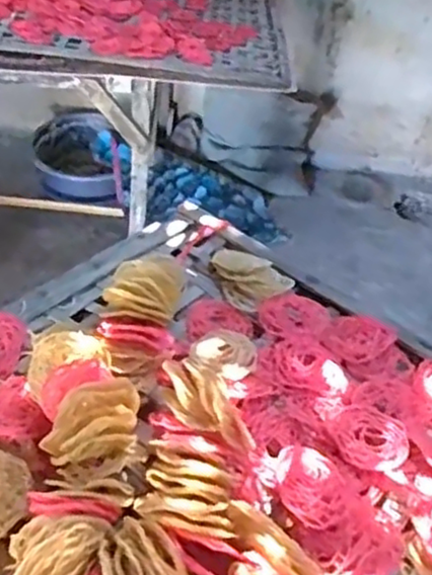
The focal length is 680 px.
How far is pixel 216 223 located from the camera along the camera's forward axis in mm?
818

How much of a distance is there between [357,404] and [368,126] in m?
1.82

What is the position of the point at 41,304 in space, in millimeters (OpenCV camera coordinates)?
(-182, 17, 699)

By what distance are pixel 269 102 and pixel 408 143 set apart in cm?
53.9

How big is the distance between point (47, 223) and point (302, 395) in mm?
1504

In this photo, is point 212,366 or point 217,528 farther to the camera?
point 212,366

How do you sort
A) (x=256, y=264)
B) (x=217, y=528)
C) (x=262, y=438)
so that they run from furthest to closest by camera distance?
(x=256, y=264), (x=262, y=438), (x=217, y=528)

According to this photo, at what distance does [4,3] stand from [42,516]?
1.34 metres

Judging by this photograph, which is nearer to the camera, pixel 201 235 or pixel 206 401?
pixel 206 401

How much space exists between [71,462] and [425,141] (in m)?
2.04

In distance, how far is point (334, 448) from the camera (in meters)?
0.61

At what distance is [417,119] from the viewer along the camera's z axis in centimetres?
226.1

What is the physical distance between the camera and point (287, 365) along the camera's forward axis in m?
0.67

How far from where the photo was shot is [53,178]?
2.12m

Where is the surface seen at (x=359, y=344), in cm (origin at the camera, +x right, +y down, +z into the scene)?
(14.1, 5.4, 70.4)

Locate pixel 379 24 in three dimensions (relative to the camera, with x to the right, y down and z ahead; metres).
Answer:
(0.499, -0.802, 2.028)

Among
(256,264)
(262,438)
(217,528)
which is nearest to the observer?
(217,528)

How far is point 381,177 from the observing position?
245.2 centimetres

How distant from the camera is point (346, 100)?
2231 millimetres

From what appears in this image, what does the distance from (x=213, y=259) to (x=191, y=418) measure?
0.26 metres

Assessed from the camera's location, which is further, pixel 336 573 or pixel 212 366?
pixel 212 366

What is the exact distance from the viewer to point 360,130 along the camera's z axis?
2312 mm

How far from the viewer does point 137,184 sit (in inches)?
64.90
